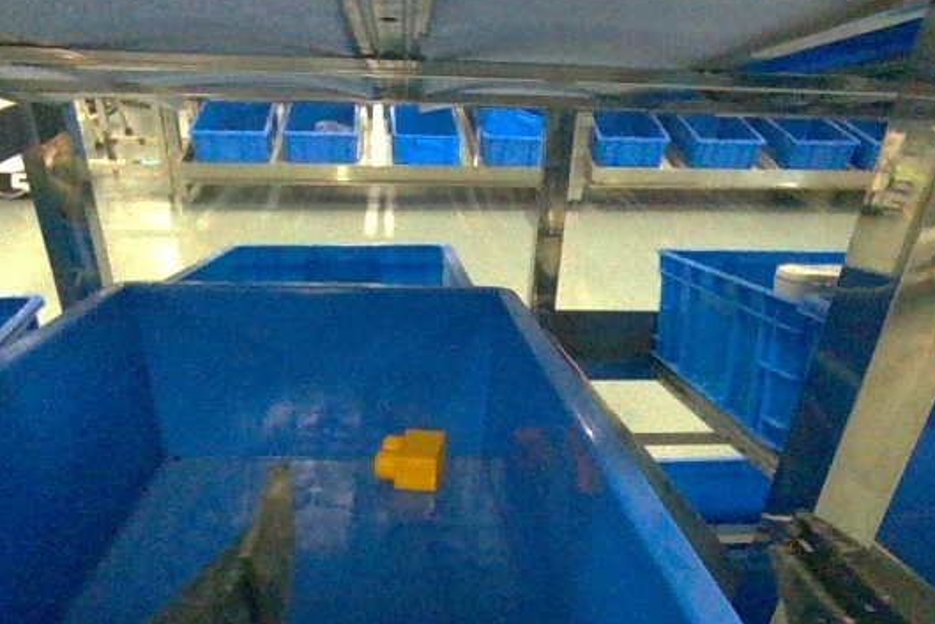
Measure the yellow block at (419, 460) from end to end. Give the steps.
True size ~ 6.2 cm
Opposite edges: (375, 460), (444, 460)
Size in the image = 444 - 375 = 69 px
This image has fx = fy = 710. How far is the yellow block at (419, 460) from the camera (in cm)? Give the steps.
Depth = focal length * true size / size in the image = 710 * 6.2 / 69 = 63.8 cm
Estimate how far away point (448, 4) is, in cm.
29.7
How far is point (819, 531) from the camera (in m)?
0.092
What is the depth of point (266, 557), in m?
0.092
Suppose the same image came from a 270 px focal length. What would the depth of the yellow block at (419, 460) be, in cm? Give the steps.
Depth = focal length * true size / size in the image = 270 * 6.2 / 69 = 24.3 cm
